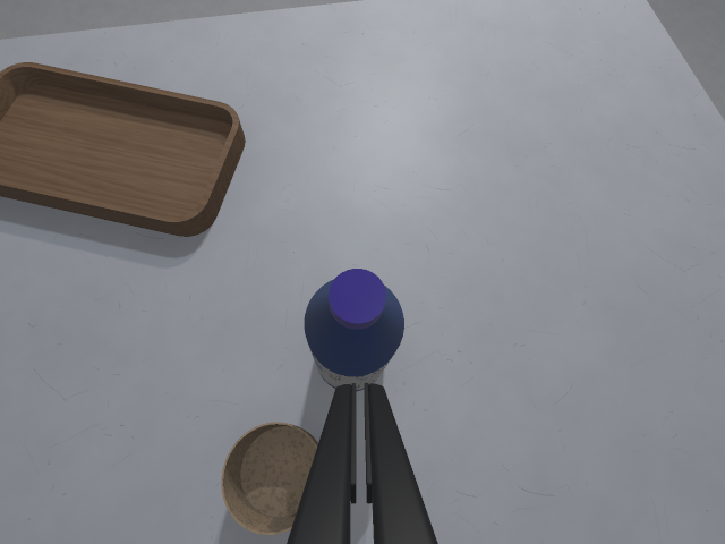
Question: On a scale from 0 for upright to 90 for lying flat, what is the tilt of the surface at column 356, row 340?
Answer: 28°.

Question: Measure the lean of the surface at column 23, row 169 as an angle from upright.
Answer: 90°.

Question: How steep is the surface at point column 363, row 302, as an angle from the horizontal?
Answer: 0°.

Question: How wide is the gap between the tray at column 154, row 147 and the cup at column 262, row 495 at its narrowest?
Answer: 203 millimetres.

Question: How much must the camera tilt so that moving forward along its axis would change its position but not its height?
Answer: 69°.

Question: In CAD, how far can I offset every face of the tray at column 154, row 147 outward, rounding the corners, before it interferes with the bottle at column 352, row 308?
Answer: 163 millimetres.

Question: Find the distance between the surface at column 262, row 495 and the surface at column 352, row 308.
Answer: 219 millimetres.

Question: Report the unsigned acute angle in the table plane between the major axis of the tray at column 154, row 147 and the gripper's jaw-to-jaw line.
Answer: 13°.

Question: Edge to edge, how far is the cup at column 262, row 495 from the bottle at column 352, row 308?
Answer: 42 millimetres.

